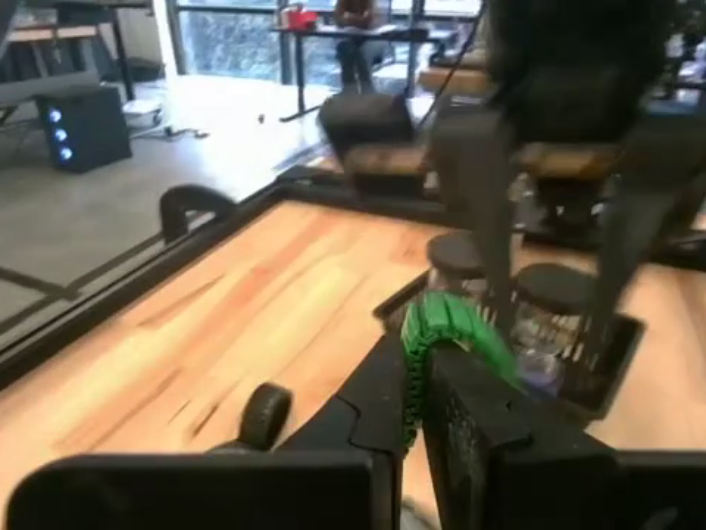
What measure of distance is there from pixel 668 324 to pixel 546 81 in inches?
13.53

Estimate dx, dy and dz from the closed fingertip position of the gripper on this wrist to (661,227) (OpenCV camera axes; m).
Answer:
(0.076, -0.031, 0.026)

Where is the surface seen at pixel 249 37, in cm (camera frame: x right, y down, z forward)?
(-103.6, -228.0, 482.0)

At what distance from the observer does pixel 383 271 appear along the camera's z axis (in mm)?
482

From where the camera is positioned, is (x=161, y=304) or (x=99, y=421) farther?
(x=161, y=304)

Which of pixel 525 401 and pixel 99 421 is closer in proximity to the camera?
pixel 525 401

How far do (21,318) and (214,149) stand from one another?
88.48 inches

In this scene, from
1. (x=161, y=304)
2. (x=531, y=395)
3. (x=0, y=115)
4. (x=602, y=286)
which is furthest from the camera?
(x=0, y=115)

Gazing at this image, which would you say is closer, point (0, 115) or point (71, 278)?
point (71, 278)

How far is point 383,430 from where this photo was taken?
0.062 meters

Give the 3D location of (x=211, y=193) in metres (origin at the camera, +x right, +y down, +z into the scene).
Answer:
(-0.161, -0.081, 0.551)

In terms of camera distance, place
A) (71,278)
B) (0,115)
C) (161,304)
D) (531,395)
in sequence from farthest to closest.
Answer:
(0,115), (71,278), (161,304), (531,395)

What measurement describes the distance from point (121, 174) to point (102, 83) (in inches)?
29.07

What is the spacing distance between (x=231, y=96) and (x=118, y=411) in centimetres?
514.8

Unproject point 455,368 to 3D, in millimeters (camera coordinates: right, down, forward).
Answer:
(18, 18, 84)

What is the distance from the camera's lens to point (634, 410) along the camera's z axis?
31.9cm

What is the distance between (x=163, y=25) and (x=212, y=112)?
3.726ft

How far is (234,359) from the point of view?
1.202 ft

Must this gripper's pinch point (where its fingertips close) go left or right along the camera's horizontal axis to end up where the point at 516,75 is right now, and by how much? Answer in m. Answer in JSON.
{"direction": "right", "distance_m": 0.042}

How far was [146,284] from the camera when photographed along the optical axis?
45.0 centimetres

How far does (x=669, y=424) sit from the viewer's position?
0.307 meters

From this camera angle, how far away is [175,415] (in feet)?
1.041

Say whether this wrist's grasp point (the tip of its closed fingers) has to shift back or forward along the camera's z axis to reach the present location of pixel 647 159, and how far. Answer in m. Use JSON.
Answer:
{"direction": "forward", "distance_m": 0.029}

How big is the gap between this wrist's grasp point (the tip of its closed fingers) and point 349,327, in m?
0.295

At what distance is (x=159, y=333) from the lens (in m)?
0.394

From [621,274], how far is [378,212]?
18.92 inches

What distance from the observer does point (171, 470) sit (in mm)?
35
